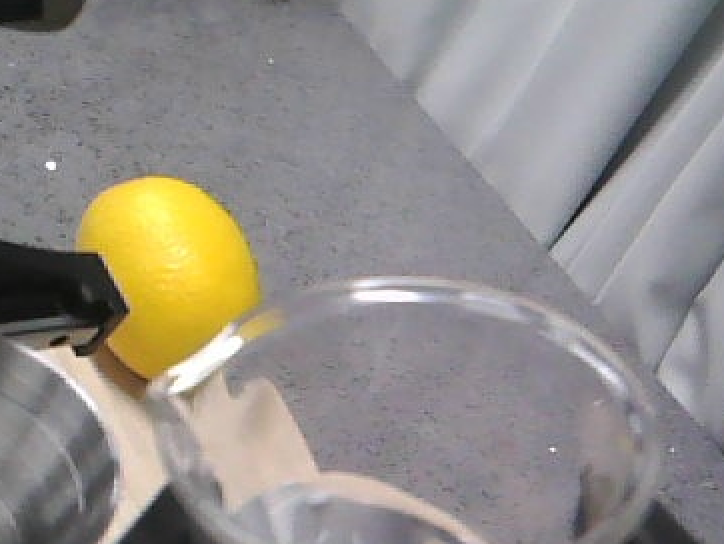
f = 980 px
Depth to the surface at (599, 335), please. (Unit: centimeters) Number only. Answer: 64.7
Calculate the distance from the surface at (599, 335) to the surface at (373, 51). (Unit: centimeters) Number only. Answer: 33.7
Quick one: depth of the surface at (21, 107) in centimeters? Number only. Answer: 51.9
